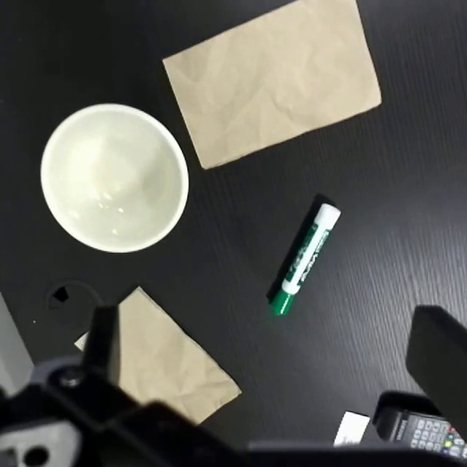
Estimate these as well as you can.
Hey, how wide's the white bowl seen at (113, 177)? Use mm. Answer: 126 mm
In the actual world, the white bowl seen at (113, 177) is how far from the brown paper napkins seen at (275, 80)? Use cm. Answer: 16.9 cm
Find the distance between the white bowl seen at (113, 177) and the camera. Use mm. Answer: 505 mm
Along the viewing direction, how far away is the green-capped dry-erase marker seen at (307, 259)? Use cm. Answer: 51.2 cm
